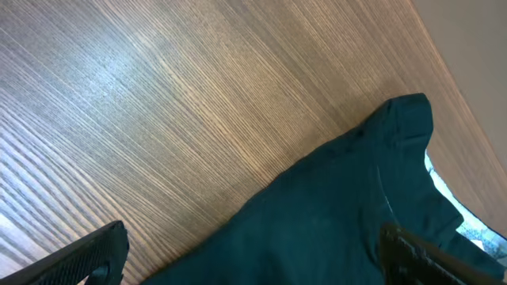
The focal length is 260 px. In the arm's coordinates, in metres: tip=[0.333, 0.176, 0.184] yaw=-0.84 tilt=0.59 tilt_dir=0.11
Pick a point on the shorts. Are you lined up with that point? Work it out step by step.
Shorts: pixel (341, 214)
Where the gripper would land: (187, 176)
Error right in the image ~ 0.204 m
Error up in the image ~ -0.059 m
Image right, in the arm's axes = (cos(yaw), sin(yaw)) = (cos(-0.84), sin(-0.84)) = (0.667, -0.745)
Image up, in the arm's axes = (-sin(yaw), cos(yaw)) = (0.745, 0.667)
Move = error right * image right + error up * image up = 0.204 * (0.667, -0.745) + (-0.059) * (0.745, 0.667) = (0.092, -0.191) m
Goal = tip + move = (0.333, 0.176) + (0.092, -0.191) = (0.425, -0.015) m
Length of the move = sqrt(0.092**2 + (-0.191)**2) = 0.212 m
Lined up (within 0.02 m)? 0.212 >= 0.02, so no
